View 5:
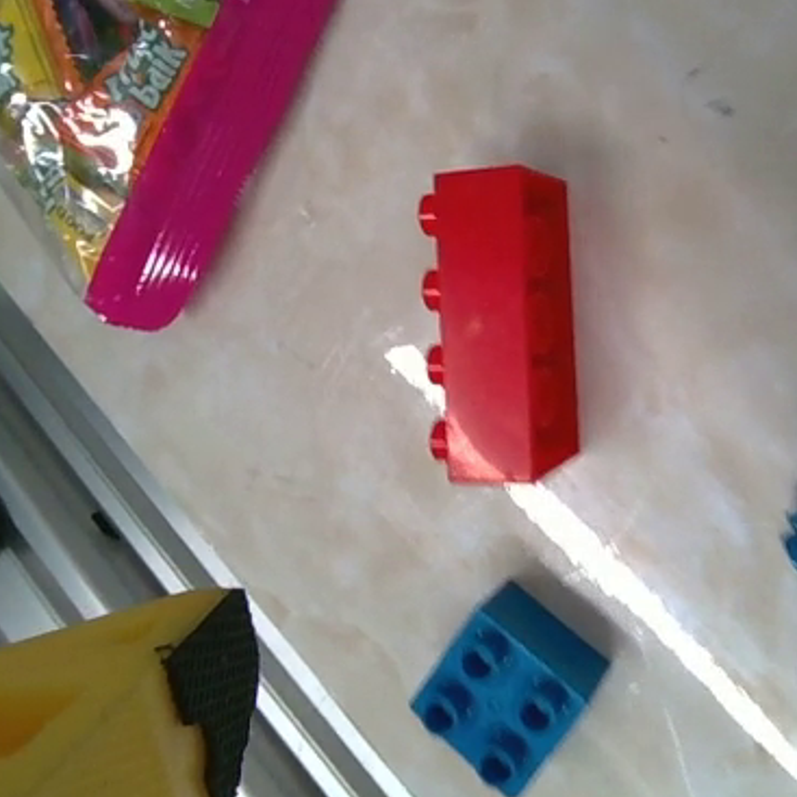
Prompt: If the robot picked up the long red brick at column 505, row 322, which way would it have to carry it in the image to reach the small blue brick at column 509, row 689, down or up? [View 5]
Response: down

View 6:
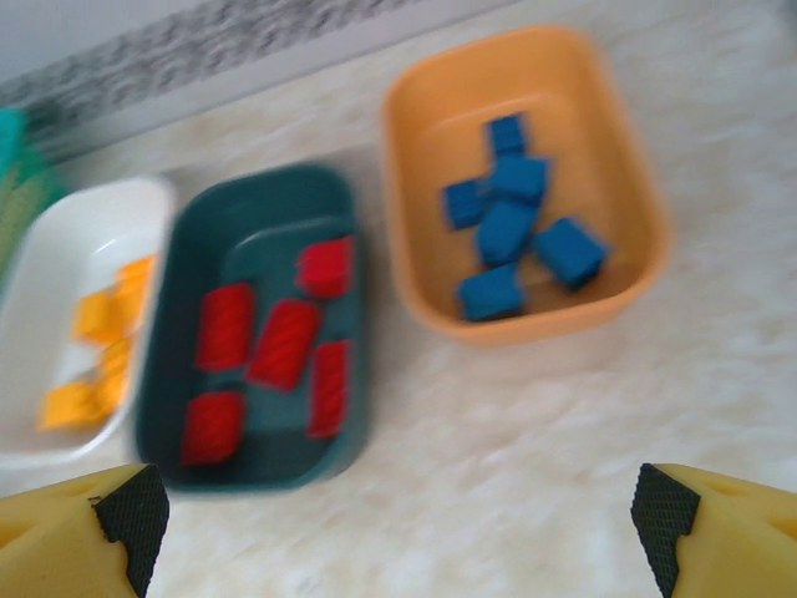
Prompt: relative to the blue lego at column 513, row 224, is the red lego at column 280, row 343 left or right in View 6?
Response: left

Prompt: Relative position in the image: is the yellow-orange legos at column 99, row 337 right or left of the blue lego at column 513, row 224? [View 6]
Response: left

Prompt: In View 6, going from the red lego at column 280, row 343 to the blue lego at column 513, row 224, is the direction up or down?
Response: up

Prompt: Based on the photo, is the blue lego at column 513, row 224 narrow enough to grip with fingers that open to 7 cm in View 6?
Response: yes

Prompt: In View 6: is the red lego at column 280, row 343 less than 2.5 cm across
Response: no

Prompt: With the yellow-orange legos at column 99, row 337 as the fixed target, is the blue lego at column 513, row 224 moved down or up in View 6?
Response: down

